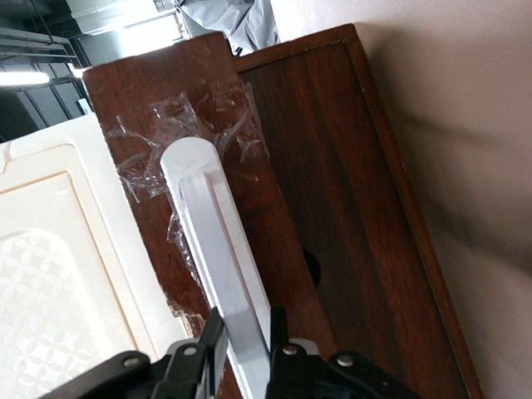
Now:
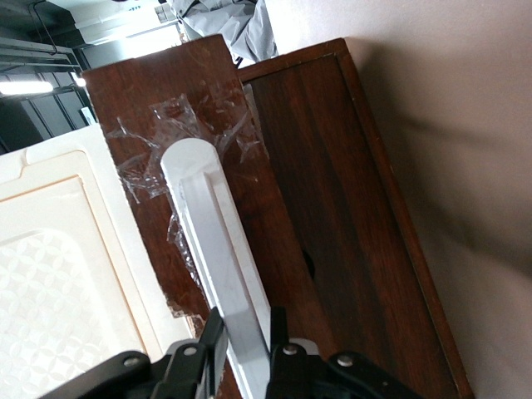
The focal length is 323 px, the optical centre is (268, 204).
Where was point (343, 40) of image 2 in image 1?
[353, 25]
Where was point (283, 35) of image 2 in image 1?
[286, 23]
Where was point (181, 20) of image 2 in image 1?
[179, 9]
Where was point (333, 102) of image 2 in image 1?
[342, 93]
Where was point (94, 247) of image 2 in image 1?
[85, 248]
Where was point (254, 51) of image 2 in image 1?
[255, 41]
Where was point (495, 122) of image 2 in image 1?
out of view
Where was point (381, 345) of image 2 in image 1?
[390, 351]
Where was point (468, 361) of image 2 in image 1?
[482, 369]
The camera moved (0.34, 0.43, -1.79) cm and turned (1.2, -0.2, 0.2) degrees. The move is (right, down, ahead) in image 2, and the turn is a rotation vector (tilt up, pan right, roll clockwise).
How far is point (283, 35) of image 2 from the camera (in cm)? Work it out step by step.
Match in image 1: (286, 23)
Lens distortion: small
With the camera's turn undone = (286, 23) rotated by (-1.2, 0.2, -0.2) degrees = (286, 32)
Shift in x = 286 - 283 = 3 px, too small to triangulate
Depth by eye ≈ 44.7 cm
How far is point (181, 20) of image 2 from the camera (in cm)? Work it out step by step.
Match in image 1: (179, 9)
Lens distortion: small
With the camera's turn undone = (179, 9) rotated by (-1.2, 0.2, -0.2) degrees = (181, 19)
Shift in y = 19 - 20 = -1 px, too small to triangulate
Depth by eye ≈ 111.5 cm
